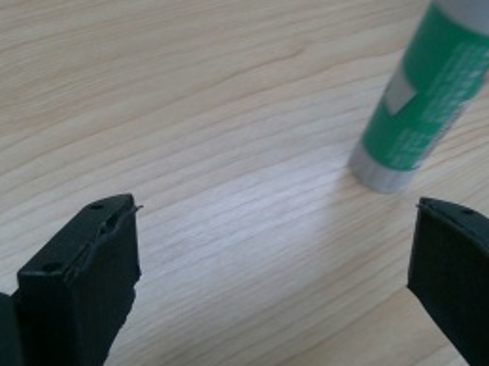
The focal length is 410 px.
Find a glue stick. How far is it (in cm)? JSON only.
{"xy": [488, 4], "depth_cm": 9.6}
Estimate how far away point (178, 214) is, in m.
0.15
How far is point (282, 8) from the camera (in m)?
0.22
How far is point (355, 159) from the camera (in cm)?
16.0
